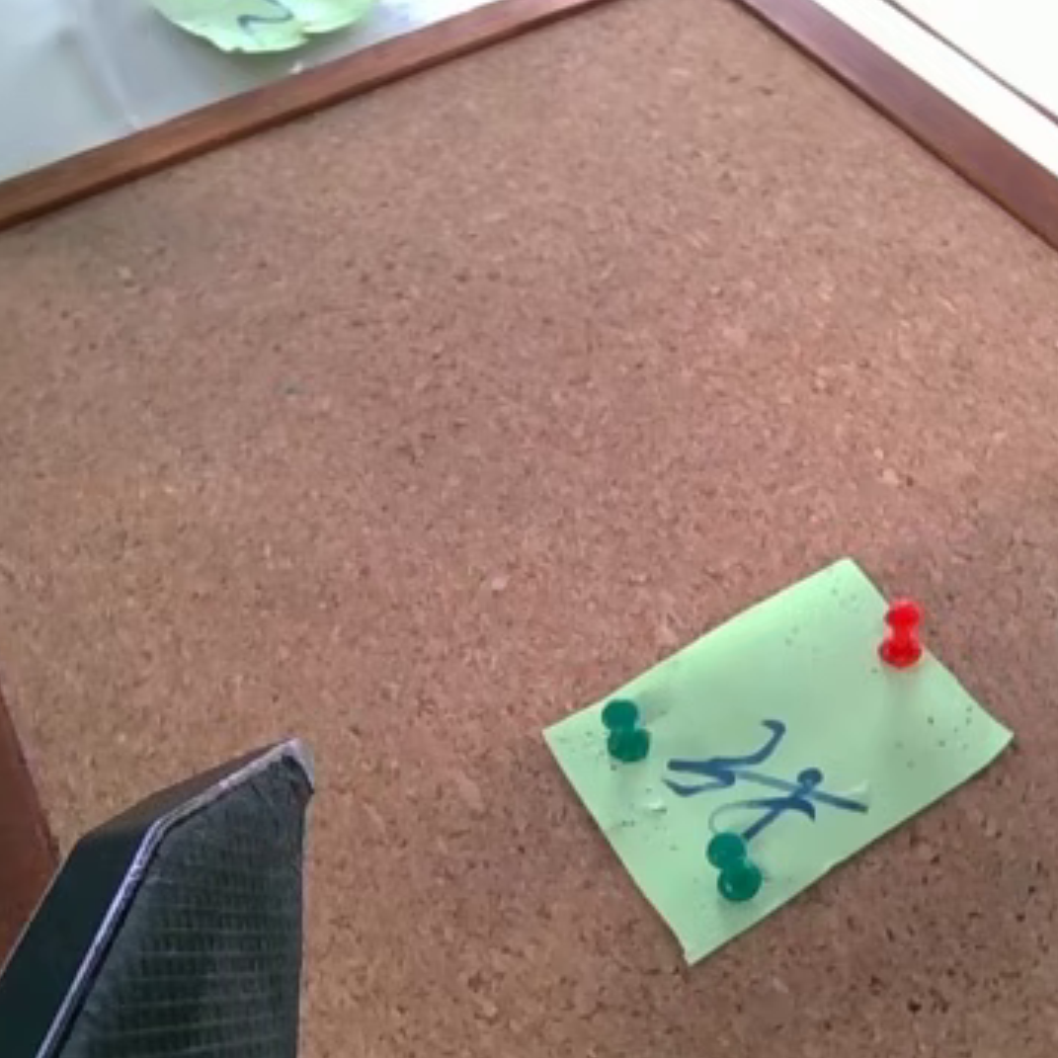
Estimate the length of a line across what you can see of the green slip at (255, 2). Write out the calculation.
Real span ≈ 7.3 cm
Opposite edges: (149, 2), (371, 2)
Span in the image = 371 - 149 = 222 px
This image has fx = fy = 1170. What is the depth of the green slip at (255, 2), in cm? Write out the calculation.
Distance = focal length * real span / span in the image = 1170 * 7.3 / 222 = 38.5 cm
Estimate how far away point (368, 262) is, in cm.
29.9
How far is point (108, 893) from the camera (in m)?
0.072
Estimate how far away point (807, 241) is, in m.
0.302
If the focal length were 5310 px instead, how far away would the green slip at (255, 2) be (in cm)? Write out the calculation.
Distance = focal length * real span / span in the image = 5310 * 7.3 / 222 = 174.6 cm
